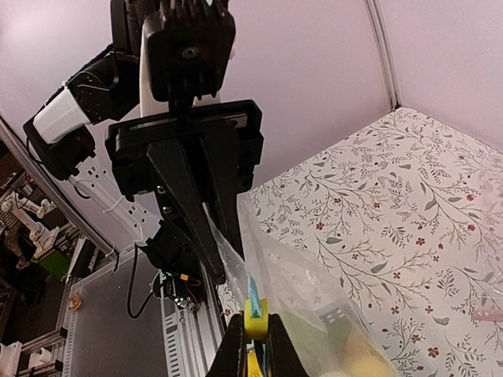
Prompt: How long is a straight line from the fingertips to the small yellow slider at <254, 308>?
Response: ~9 mm

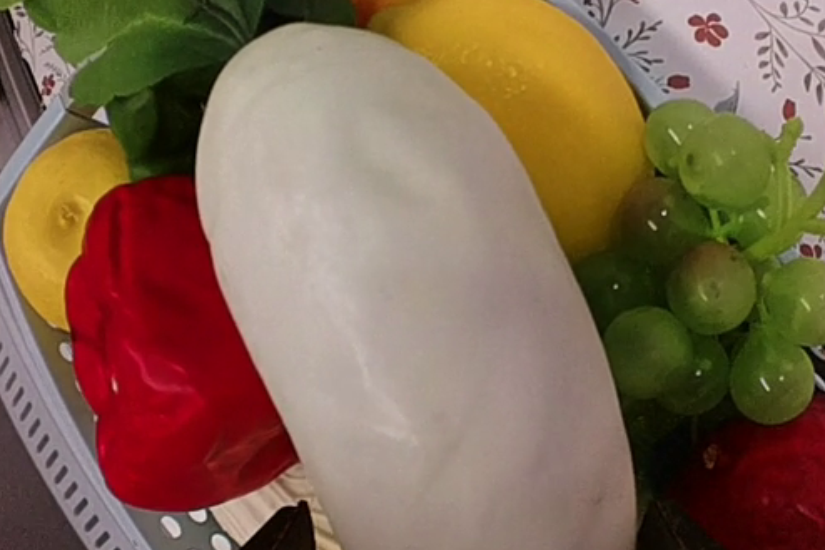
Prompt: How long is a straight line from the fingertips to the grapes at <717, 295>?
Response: ~62 mm

